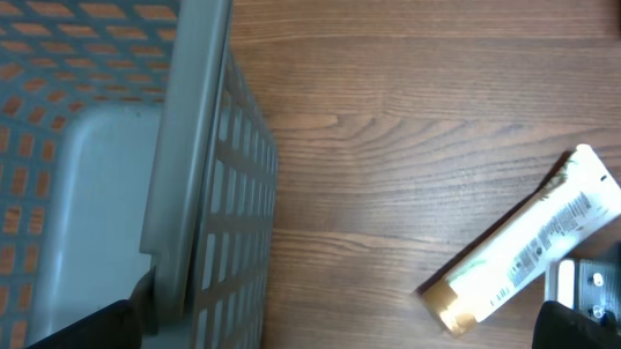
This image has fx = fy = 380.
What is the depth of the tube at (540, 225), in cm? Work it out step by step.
Real span: about 19.4 cm
Endpoints: (428, 309), (610, 173)
Apparent span = sqrt((610 - 428)^2 + (309 - 173)^2) = 227 px
Depth = focal length * real span / apparent span = 380 * 19.4 / 227 = 32.5 cm
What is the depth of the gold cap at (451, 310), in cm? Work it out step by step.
Real span: about 4.5 cm
Endpoints: (430, 288), (468, 329)
Apparent span = sqrt((468 - 430)^2 + (329 - 288)^2) = 56 px
Depth = focal length * real span / apparent span = 380 * 4.5 / 56 = 30.5 cm
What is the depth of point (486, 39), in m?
0.39
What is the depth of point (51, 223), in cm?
37.4
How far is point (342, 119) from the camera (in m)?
0.39
